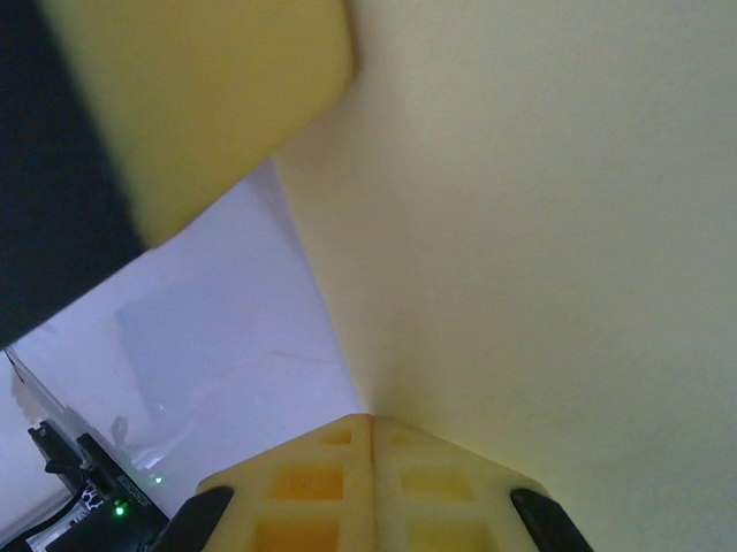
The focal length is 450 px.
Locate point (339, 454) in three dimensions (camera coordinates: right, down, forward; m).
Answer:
(-0.004, 0.029, 0.074)

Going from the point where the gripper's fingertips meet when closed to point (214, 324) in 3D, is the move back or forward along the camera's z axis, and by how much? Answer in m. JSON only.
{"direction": "forward", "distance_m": 0.044}

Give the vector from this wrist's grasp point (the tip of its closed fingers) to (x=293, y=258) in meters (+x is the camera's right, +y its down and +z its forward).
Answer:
(-0.017, -0.037, 0.004)

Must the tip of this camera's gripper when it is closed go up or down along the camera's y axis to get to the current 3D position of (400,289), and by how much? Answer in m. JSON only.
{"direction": "up", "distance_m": 0.031}

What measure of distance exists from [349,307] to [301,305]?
0.051 ft

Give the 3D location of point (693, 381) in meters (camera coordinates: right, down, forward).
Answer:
(0.041, 0.013, 0.057)

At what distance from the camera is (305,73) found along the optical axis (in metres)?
0.062

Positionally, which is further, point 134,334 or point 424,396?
point 134,334

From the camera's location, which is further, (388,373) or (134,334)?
(134,334)

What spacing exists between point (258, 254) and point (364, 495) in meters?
0.062

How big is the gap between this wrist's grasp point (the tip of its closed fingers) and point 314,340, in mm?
26

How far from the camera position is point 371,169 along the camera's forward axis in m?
0.074

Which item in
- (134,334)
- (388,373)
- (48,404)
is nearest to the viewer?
(388,373)

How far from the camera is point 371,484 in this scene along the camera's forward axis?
65mm

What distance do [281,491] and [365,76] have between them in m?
0.064

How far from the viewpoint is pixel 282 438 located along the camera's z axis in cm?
14.3

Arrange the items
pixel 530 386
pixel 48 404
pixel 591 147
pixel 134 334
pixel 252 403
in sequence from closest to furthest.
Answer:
1. pixel 591 147
2. pixel 530 386
3. pixel 252 403
4. pixel 134 334
5. pixel 48 404

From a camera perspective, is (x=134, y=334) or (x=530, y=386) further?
(x=134, y=334)

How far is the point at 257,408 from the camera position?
5.72 inches

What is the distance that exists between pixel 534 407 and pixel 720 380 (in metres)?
0.027

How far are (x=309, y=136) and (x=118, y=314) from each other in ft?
0.529

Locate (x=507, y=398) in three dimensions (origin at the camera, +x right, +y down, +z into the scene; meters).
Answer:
(0.024, 0.021, 0.077)

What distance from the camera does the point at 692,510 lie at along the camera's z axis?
65 mm

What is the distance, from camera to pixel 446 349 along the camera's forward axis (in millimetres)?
81

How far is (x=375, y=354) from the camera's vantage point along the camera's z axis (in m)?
0.094

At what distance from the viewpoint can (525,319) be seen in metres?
0.068

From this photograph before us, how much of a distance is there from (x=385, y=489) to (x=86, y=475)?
1.500 ft
